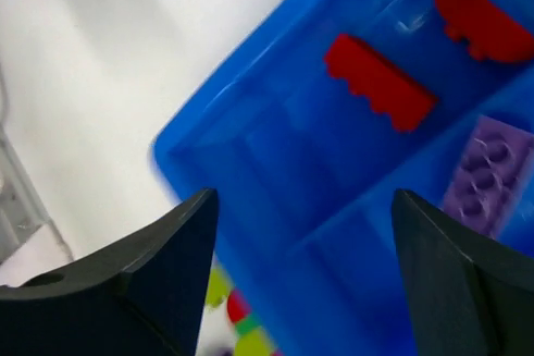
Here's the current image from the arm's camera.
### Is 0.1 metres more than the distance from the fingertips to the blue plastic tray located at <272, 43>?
yes

